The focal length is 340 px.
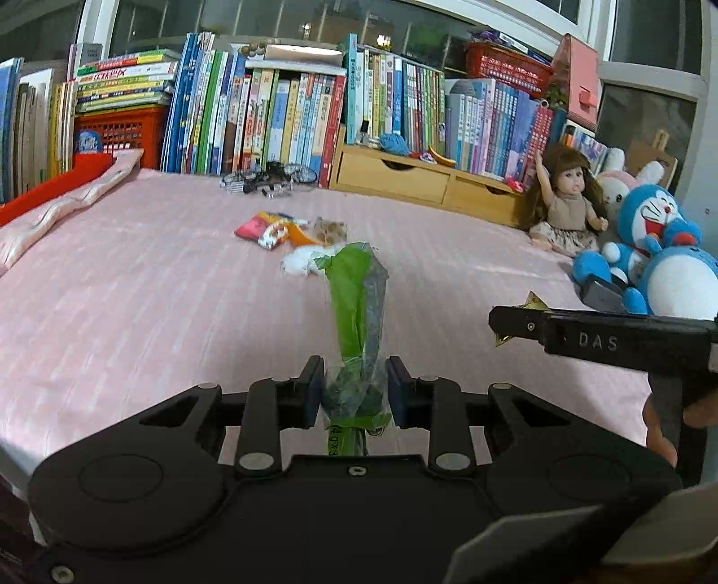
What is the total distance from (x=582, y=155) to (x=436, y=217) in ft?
1.201

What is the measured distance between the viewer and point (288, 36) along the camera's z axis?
2.356ft

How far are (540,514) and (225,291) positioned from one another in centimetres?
28.7

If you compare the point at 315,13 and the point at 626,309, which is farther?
the point at 315,13

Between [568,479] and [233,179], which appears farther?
[233,179]

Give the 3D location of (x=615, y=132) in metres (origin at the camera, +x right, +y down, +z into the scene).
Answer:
(0.810, -0.471, 0.735)

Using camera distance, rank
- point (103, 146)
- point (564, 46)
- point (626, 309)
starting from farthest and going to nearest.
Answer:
point (564, 46) > point (103, 146) > point (626, 309)

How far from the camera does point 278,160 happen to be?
668 mm

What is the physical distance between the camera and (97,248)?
0.292m

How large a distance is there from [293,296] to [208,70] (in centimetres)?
52.5

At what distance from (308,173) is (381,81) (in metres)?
0.268

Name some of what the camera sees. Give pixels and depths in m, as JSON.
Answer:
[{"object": "green wrapper", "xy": [355, 314], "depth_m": 0.148}]

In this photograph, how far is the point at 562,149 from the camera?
22.93 inches

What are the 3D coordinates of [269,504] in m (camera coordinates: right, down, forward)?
(-0.015, 0.038, 0.048)

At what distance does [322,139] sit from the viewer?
0.641m

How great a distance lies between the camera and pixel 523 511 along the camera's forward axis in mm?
42

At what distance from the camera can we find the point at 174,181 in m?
0.522

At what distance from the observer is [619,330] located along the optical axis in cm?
11.0
